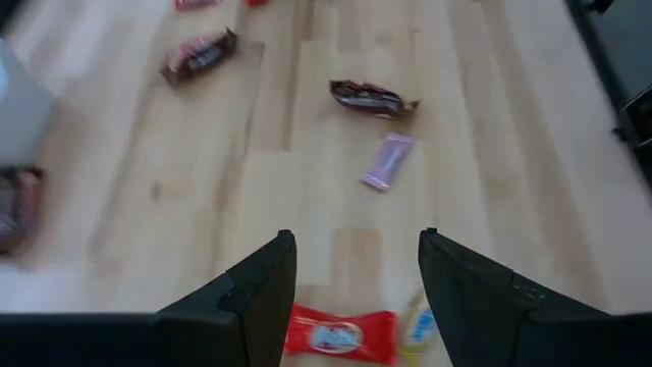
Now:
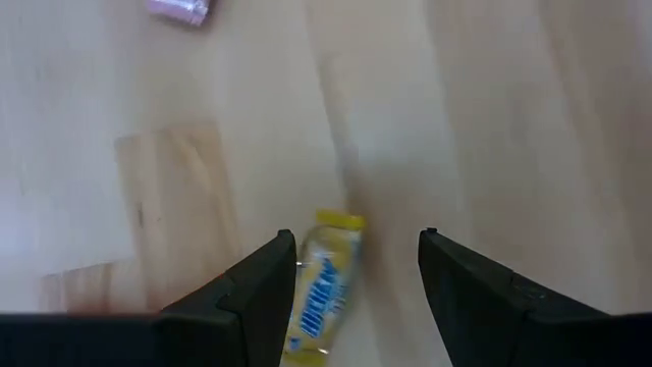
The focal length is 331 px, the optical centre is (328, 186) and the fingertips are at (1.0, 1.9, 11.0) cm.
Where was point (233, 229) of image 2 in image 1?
[381, 284]
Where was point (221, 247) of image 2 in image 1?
[374, 292]
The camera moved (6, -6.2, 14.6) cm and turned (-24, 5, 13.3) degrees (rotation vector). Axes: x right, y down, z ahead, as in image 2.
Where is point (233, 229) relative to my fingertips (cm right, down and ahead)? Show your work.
Same point in image 1: (381, 284)
Lens distortion: small
Corrected for the turn = (381, 284) rotated by (24, -5, -13.3) degrees = (355, 132)
Parallax in x = 355 - 233 = 122 px
Pixels from centre = 355 - 328 = 27 px
Depth = (focal length * move right - pixels from centre * move ahead) / parallax = (331 * 6 - 27 * 14.6) / 122 = (1986 - 394.2) / 122 = 1591.8 / 122 = 13.0 cm
Right of the camera = (x - centre x) * depth / focal length = (233 - 328) * 13.0 / 331 = -3.7 cm
Down from the camera = (y - centre y) * depth / focal length = (229 - 186) * 13.0 / 331 = 1.7 cm
Offset = (right, down, depth) - fingertips = (-3.7, 1.7, 13.0) - (1.0, 1.9, 11.0) = (-4.7, -0.2, 2.0) cm
Between the fingers? no
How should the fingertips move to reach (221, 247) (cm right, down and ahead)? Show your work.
Same point in image 1: (374, 292)
Lens distortion: small
Corrected for the turn = (374, 292) rotated by (24, -5, -13.3) degrees = (350, 141)
Parallax in x = 350 - 221 = 129 px
Pixels from centre = 350 - 328 = 22 px
Depth = (focal length * move right - pixels from centre * move ahead) / parallax = (331 * 6 - 22 * 14.6) / 129 = (1986 - 321.2) / 129 = 1664.8 / 129 = 12.9 cm
Right of the camera = (x - centre x) * depth / focal length = (221 - 328) * 12.9 / 331 = -4.2 cm
Down from the camera = (y - centre y) * depth / focal length = (247 - 186) * 12.9 / 331 = 2.4 cm
Offset = (right, down, depth) - fingertips = (-4.2, 2.4, 12.9) - (1.0, 1.9, 11.0) = (-5.2, 0.5, 1.9) cm
Between the fingers? no
